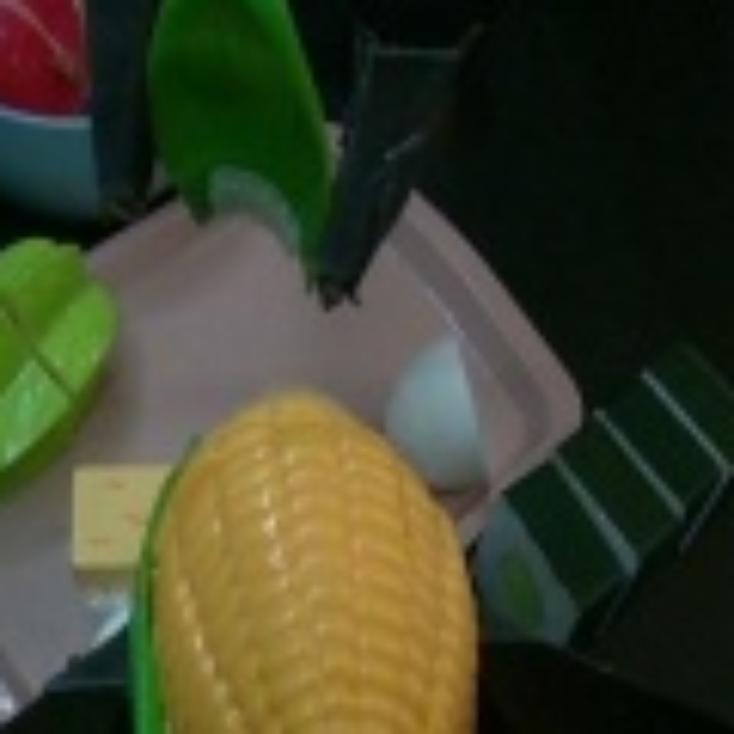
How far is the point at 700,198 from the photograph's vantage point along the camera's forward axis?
43.8 centimetres

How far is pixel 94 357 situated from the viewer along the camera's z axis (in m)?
0.292

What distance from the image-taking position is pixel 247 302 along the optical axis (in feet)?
1.162

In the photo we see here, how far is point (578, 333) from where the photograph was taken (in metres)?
0.384

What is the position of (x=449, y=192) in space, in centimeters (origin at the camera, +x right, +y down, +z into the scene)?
(3.3, -5.4, 41.1)

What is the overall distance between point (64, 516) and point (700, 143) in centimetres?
31.5

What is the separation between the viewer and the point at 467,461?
12.47 inches

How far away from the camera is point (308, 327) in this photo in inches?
13.94

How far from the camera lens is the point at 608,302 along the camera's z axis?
1.298 ft

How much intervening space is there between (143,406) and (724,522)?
206 mm

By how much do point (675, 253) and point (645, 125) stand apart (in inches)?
2.41

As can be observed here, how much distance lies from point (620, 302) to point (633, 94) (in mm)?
106

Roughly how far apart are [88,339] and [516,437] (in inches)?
5.99

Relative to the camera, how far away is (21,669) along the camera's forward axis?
0.870 feet

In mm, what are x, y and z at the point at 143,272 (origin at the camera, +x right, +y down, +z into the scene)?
(-82, -26, 349)

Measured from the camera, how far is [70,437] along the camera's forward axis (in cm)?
29.7

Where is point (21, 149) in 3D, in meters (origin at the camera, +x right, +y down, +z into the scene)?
(-0.117, -0.055, 0.319)
